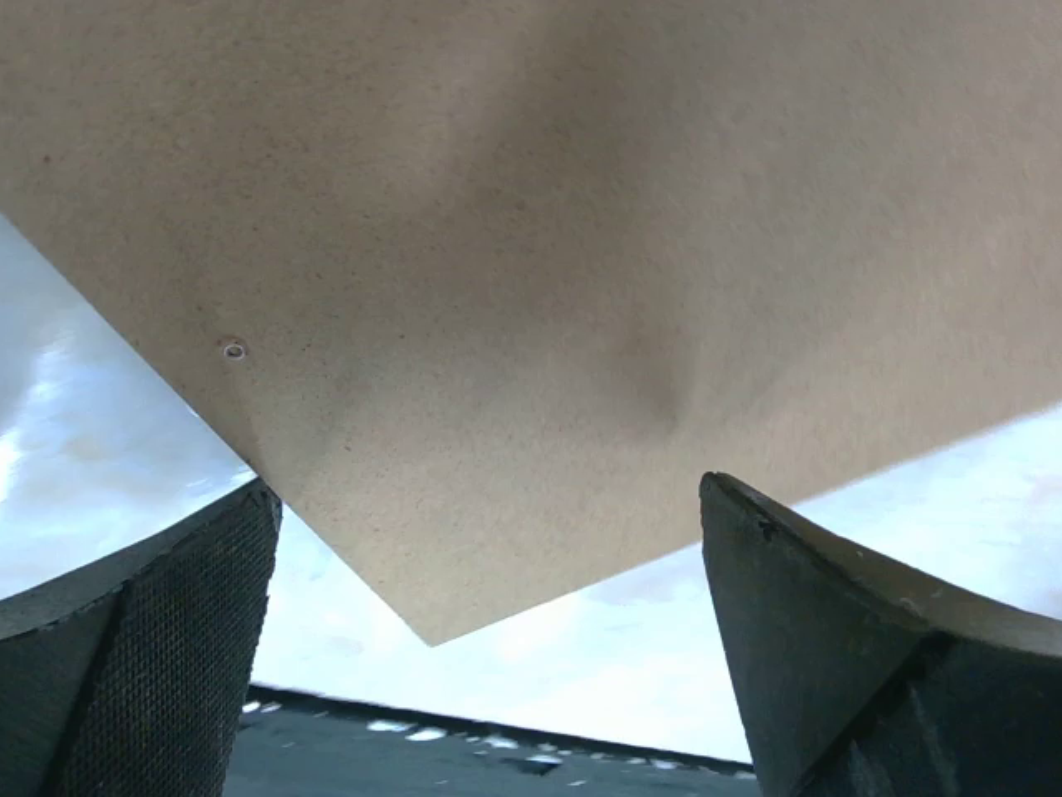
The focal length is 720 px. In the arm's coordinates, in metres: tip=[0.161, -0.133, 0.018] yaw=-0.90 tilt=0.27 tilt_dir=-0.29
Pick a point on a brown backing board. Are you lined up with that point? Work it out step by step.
Brown backing board: at (608, 248)
Spot straight below the gripper: (482, 467)
Error right in the picture ≈ 0.022 m
Error up in the picture ≈ 0.050 m
Picture right, in the arm's axes = (cos(yaw), sin(yaw)) = (cos(-0.90), sin(-0.90)) = (0.622, -0.783)
Picture up, in the arm's axes = (-sin(yaw), cos(yaw)) = (0.783, 0.622)
Move = error right × picture right + error up × picture up = 0.022 × (0.622, -0.783) + 0.050 × (0.783, 0.622) = (0.053, 0.014) m
Target = tip + move = (0.161, -0.133) + (0.053, 0.014) = (0.214, -0.119) m
Length of the move = √(0.053² + 0.014²) = 0.055 m
Lined up (within 0.02 m)? 0.055 ≥ 0.02, so no
